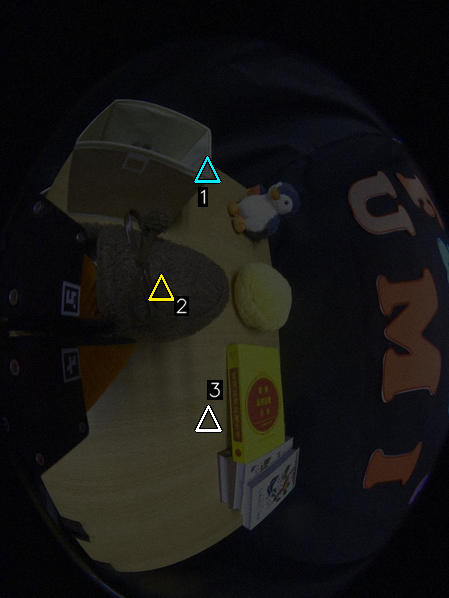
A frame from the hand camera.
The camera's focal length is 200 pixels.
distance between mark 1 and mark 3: 45.3 centimetres
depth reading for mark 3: 35.4 centimetres
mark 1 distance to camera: 28.3 centimetres
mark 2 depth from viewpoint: 13.0 centimetres
